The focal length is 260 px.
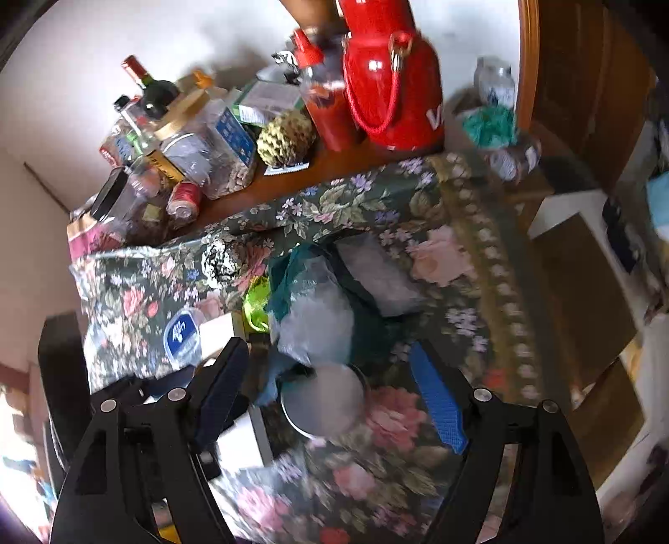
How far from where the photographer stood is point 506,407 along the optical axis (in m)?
0.062

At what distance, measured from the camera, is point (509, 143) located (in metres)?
0.394

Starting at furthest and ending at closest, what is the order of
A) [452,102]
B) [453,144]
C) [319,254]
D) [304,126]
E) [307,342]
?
1. [452,102]
2. [304,126]
3. [453,144]
4. [319,254]
5. [307,342]

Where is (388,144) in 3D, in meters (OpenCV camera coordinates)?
(0.069, -0.147, 0.256)

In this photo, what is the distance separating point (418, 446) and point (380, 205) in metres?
0.227

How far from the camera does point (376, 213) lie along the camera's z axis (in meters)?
0.253

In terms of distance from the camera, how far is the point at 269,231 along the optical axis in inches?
11.63

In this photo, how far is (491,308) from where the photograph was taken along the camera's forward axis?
0.183 metres

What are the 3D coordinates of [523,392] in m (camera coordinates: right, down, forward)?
(0.157, 0.093, 0.145)

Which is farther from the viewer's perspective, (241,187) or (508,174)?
(508,174)

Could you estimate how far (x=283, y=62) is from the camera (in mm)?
367

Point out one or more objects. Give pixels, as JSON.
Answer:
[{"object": "white wall", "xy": [125, 33]}]

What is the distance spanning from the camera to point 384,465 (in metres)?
0.163

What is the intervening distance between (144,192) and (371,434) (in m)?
0.453

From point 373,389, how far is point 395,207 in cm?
17.4

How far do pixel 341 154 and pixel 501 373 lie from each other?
30.9 cm

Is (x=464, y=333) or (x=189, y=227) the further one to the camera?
(x=189, y=227)

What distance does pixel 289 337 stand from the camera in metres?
0.156
